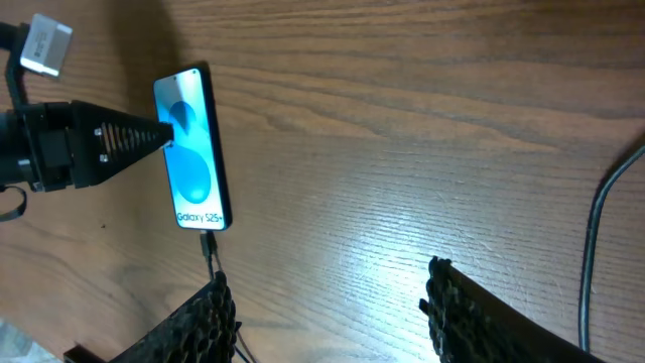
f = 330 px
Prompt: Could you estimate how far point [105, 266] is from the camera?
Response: 45.5 cm

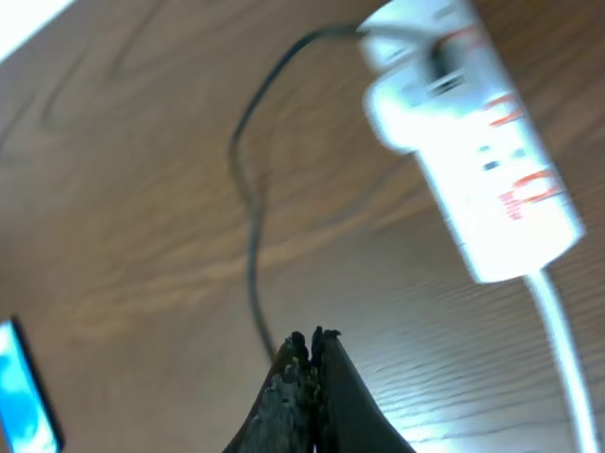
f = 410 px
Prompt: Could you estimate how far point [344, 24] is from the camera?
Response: 32.7 cm

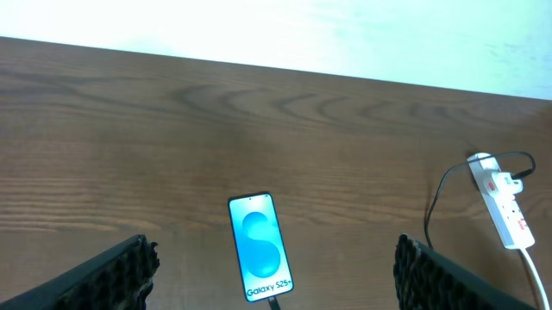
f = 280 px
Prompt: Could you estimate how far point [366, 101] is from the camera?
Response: 65.1 cm

